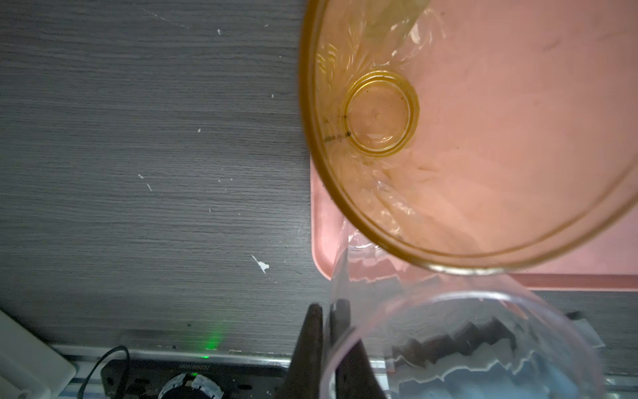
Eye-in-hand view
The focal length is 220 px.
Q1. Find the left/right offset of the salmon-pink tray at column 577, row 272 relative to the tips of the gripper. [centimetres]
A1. right: 23.4 cm

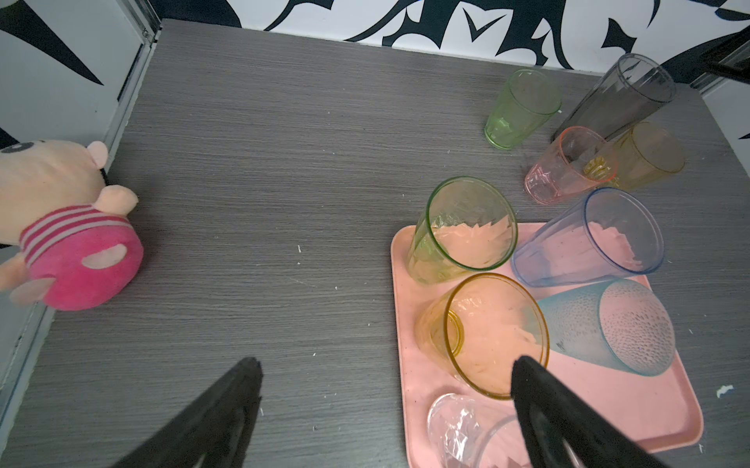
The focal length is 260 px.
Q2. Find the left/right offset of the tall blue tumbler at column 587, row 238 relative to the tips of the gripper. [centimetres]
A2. right: 19.6 cm

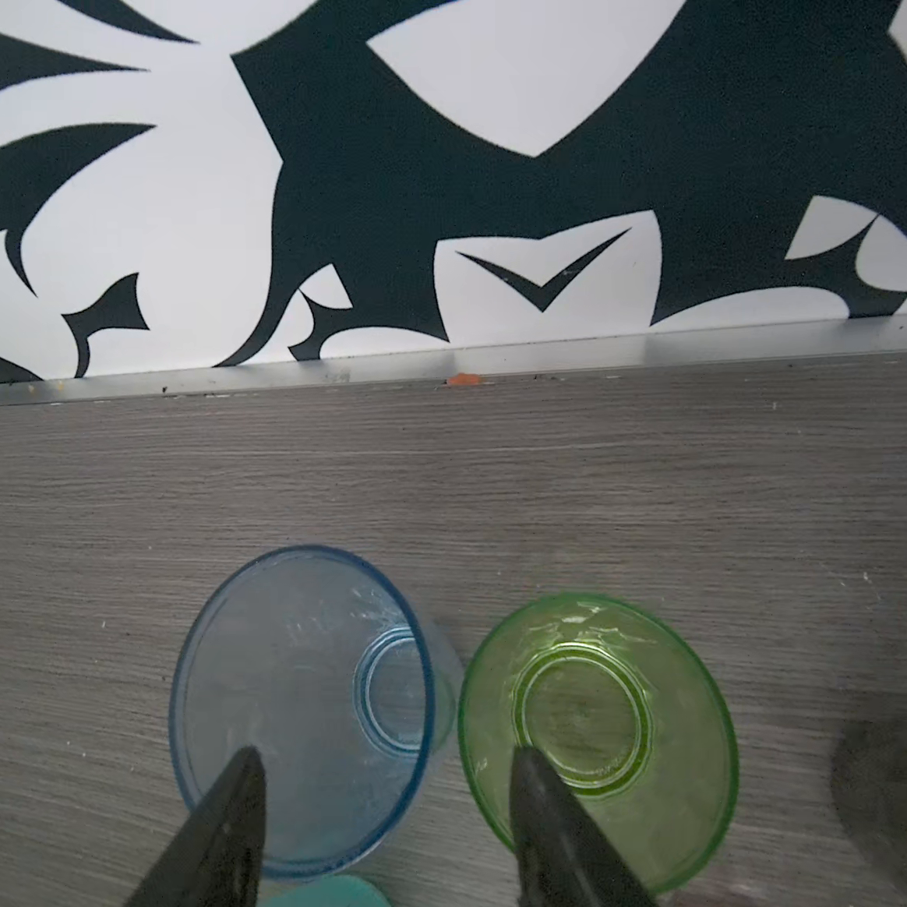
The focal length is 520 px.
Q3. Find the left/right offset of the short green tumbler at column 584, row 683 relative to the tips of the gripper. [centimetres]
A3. right: 9.7 cm

